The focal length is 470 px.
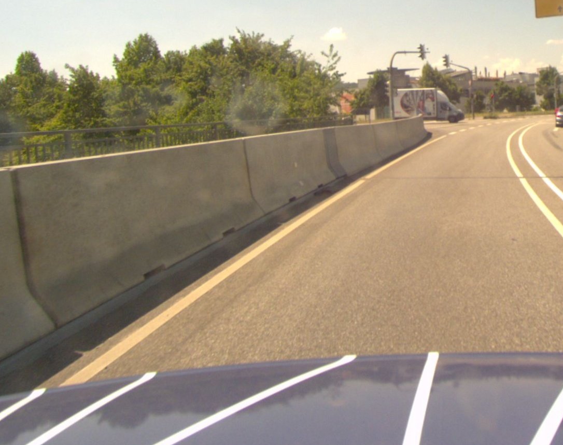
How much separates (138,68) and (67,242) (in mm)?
39967

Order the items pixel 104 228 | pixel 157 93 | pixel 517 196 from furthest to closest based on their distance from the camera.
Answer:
pixel 157 93 > pixel 517 196 > pixel 104 228

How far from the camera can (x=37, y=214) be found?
13.8 ft

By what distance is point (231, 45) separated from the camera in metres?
30.7

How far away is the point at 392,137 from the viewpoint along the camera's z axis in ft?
53.3

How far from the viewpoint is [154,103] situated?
3792cm

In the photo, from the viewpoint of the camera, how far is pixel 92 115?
128 feet

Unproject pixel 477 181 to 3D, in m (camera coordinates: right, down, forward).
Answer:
(4.06, -0.73, 9.42)

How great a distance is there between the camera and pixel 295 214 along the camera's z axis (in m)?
8.19

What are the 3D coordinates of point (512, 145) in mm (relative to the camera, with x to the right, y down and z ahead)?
(8876, -2729, 16806)

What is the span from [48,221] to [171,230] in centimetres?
144

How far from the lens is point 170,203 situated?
5.63 meters

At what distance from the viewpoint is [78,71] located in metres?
38.3

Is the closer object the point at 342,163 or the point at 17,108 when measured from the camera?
the point at 342,163

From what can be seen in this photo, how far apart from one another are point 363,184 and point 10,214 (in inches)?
300

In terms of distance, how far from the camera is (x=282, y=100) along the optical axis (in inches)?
899

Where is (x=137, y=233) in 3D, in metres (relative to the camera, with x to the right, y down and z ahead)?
(-1.23, 0.05, 5.17)

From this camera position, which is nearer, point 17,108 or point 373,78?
point 17,108

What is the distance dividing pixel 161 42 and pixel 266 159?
123ft

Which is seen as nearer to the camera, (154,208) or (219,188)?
(154,208)

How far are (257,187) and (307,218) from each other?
3.14 feet

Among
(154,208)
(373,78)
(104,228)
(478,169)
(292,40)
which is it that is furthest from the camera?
(373,78)

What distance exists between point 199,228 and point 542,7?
78.3 feet
